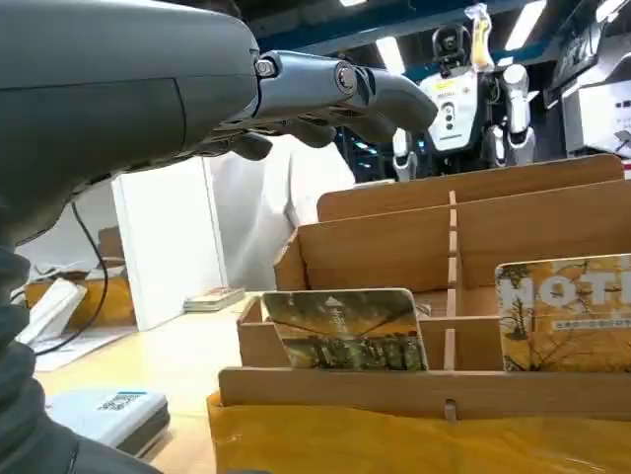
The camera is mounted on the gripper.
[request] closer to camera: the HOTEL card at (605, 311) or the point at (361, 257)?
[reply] I'd say the HOTEL card at (605, 311).
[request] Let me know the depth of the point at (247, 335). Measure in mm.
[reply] I'd estimate 197 millimeters.
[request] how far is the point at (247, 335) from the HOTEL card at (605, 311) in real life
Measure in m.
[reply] About 0.139 meters apart.
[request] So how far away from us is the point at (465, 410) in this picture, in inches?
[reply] The depth is 5.7 inches.
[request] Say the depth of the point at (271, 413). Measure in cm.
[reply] I'd estimate 16.8 centimeters.
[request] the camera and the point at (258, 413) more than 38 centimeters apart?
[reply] Nope.
